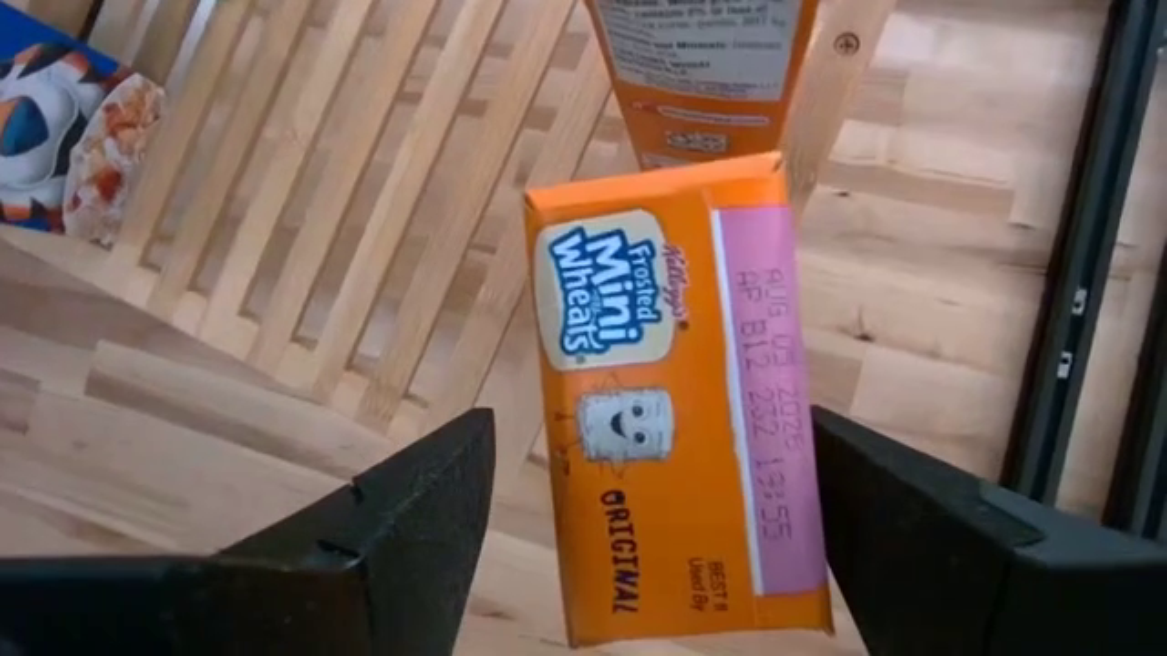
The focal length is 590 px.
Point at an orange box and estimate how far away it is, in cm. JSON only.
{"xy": [675, 401], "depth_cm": 8.6}
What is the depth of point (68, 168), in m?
0.226
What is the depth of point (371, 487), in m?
0.072
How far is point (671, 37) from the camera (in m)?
0.110
